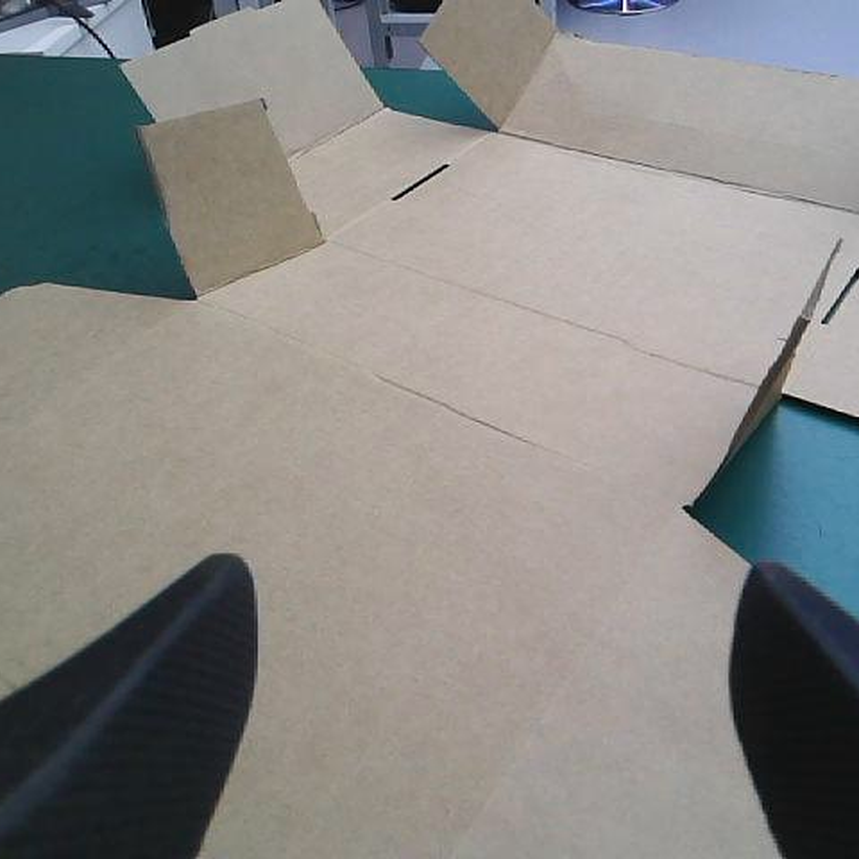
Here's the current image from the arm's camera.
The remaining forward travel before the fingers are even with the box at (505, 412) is 10 in.
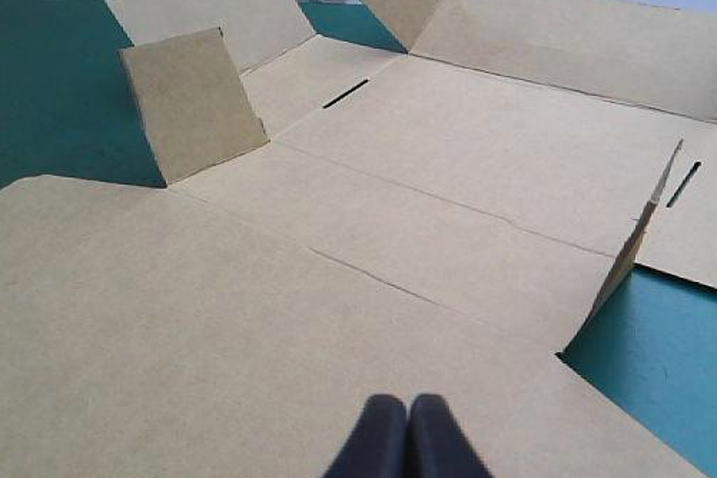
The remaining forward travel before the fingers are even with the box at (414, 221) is 13 in.
